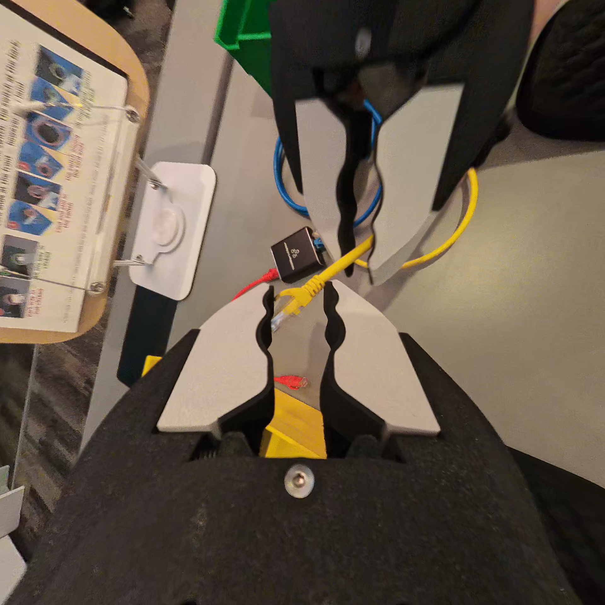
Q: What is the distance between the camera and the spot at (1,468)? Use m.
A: 2.298 m.
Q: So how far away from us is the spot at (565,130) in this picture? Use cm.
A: 22.4 cm.
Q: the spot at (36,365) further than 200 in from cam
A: No.
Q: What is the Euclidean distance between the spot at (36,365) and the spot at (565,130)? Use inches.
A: 128.6 in.
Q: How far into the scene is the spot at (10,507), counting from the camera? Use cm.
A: 215.4 cm.
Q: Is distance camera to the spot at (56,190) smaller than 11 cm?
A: No.
